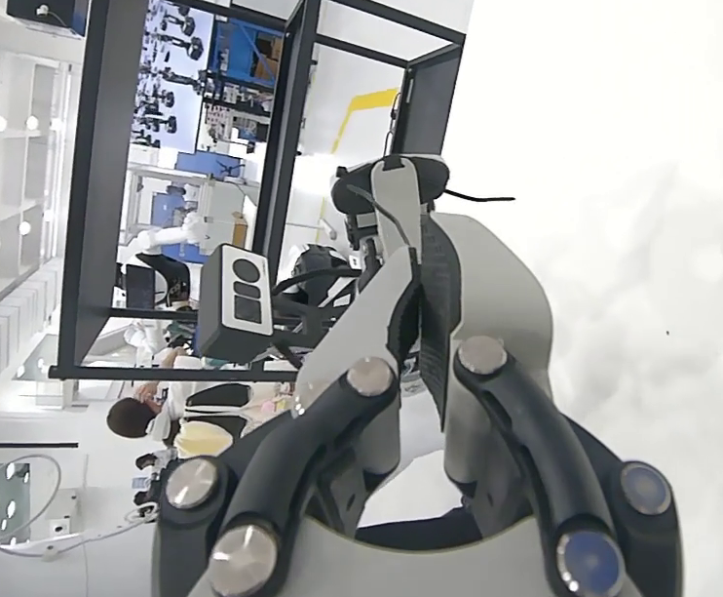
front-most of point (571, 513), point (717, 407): Point (571, 513).
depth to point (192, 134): 166.0 inches.
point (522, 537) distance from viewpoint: 2.6 inches.
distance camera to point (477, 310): 3.6 inches.
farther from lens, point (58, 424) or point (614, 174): Point (58, 424).
